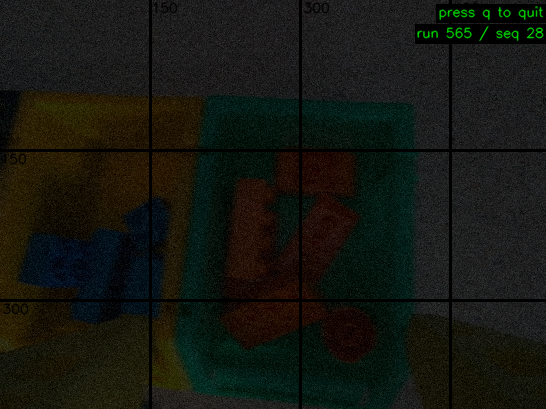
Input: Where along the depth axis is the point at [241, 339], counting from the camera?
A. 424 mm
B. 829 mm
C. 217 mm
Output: C
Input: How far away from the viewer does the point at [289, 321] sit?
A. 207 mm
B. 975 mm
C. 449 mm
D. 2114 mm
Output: A
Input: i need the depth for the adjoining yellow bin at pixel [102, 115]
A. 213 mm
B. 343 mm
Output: A
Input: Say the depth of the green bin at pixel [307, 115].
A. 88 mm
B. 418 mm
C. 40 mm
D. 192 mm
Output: D
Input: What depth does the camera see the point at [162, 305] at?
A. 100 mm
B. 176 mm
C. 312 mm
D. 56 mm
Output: B
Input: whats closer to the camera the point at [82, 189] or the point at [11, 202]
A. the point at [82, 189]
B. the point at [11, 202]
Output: B
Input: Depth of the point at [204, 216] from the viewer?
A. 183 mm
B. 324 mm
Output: A
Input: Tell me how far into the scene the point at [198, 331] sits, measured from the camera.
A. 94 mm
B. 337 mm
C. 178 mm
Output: C
